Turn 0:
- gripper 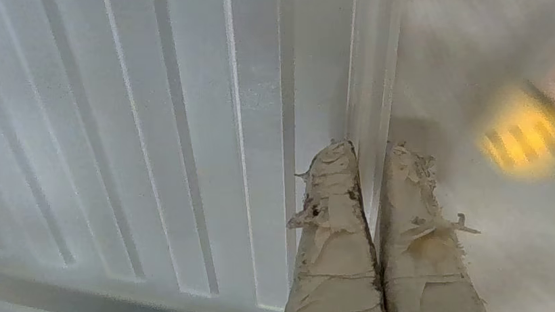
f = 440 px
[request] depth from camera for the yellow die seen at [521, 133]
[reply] That's 26.9 cm.
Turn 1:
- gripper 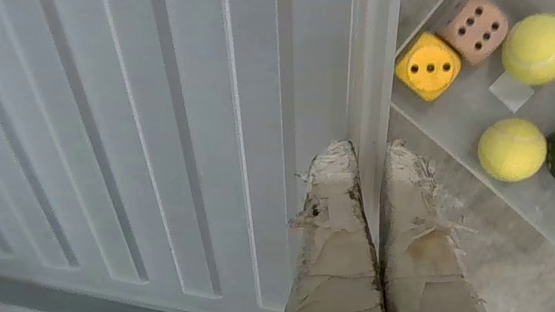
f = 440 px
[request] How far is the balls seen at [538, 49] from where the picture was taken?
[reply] 36.9 cm, roughly.
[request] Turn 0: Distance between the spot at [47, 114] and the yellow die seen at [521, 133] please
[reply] Somewhere around 34.4 cm.
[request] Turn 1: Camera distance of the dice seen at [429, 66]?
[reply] 40.1 cm.
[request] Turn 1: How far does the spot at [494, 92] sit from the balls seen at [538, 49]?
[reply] Straight line: 7.3 cm.
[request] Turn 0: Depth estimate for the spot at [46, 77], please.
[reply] Around 33.6 cm.
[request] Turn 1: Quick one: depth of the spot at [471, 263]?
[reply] About 48.2 cm from the camera.
